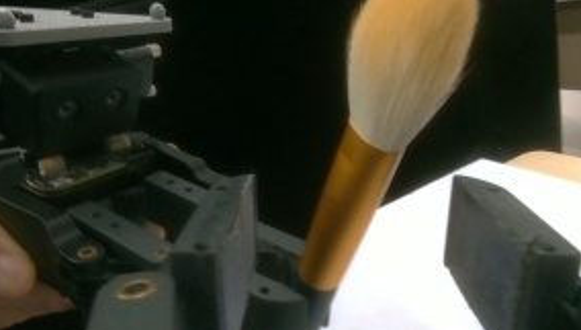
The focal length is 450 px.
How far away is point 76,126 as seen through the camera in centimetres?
17.7

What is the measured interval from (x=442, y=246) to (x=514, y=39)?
1111mm

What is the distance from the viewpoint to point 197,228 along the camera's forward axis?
0.081 m

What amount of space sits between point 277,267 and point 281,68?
43.94 inches

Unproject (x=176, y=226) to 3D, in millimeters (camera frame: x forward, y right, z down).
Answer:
(186, -47, 25)

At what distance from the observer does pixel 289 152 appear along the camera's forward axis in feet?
4.201

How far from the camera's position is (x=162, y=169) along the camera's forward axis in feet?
0.651

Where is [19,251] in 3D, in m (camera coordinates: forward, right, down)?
(0.156, -0.093, 0.030)

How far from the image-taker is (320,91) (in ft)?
4.226

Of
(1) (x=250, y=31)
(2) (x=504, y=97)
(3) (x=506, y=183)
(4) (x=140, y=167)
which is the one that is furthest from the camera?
(2) (x=504, y=97)

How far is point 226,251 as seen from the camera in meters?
0.076

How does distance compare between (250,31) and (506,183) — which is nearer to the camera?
(506,183)

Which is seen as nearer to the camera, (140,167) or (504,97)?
(140,167)

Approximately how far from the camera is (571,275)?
0.067 m

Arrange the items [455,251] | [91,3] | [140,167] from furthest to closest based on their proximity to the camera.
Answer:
[91,3]
[140,167]
[455,251]

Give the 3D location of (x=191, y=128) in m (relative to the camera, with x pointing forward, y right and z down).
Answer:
(1.141, -0.249, -0.092)

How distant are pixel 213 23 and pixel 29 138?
3.355 feet

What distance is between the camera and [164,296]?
0.220ft

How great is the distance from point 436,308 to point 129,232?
0.294m

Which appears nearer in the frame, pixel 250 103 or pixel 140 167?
pixel 140 167

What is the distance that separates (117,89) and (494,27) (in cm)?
141.7

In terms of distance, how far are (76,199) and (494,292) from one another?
5.72 inches

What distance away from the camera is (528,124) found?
1.371 m
